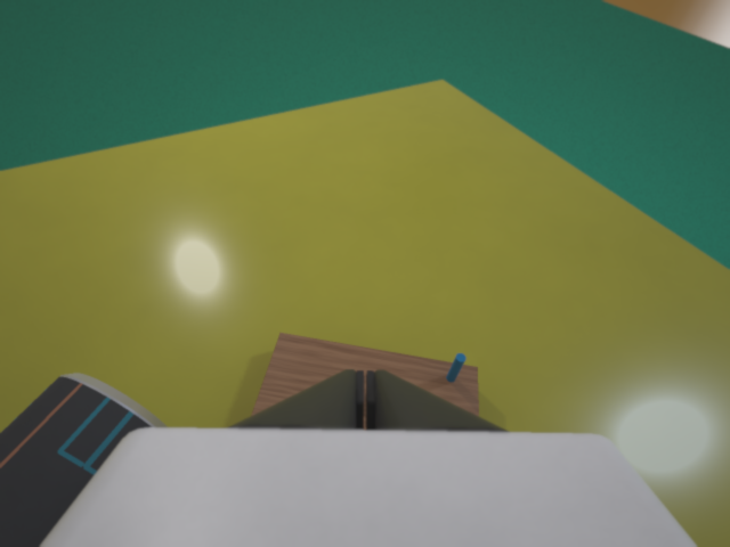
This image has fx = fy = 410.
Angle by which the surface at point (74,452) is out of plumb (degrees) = 64
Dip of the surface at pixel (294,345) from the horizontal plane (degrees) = 0
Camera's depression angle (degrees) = 48
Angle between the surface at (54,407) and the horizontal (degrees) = 12
